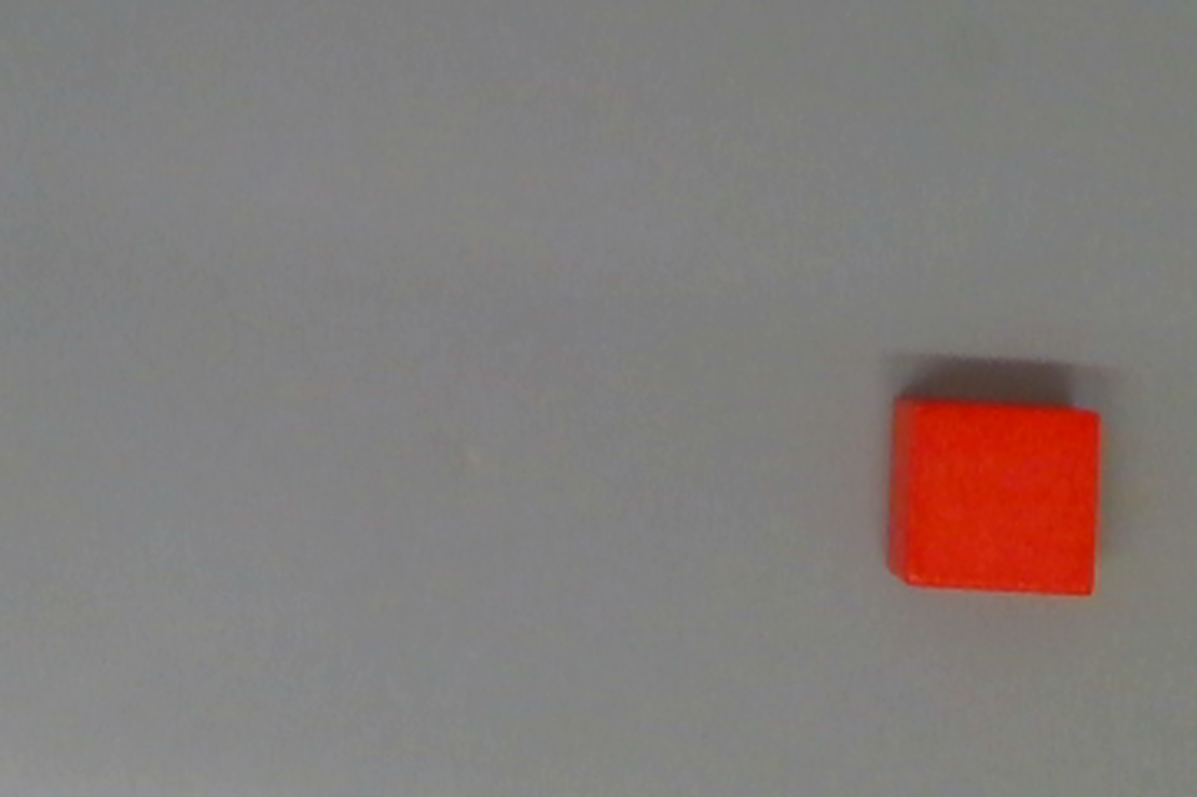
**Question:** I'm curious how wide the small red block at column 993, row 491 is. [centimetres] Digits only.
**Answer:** 4.8

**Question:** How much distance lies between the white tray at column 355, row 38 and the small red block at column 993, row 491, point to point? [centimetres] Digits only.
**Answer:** 18.9

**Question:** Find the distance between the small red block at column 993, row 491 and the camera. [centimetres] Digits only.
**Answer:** 48.1

